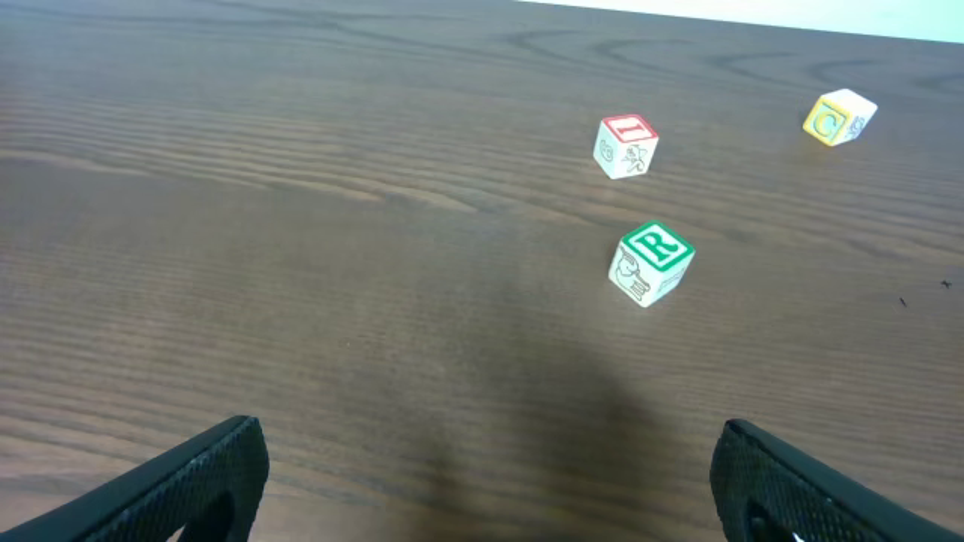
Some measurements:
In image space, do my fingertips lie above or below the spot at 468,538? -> above
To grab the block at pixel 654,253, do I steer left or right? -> right
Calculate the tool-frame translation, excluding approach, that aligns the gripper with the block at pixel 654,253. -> 8.9 cm right, then 3.3 cm down
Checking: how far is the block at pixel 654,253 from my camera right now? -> 25.7 cm
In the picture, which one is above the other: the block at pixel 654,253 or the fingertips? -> the block at pixel 654,253
